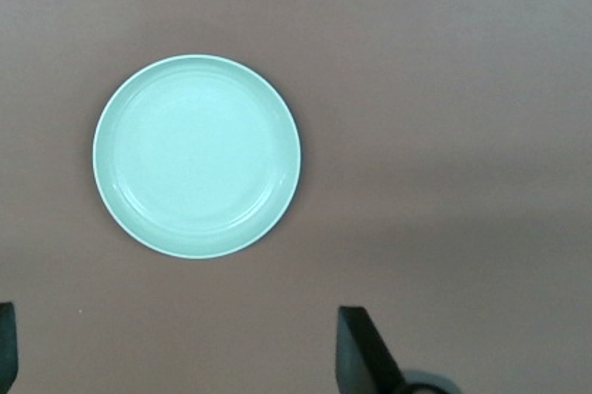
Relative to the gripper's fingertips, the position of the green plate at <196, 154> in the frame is higher.
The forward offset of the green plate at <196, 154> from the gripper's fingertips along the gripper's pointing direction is 37.8 centimetres.
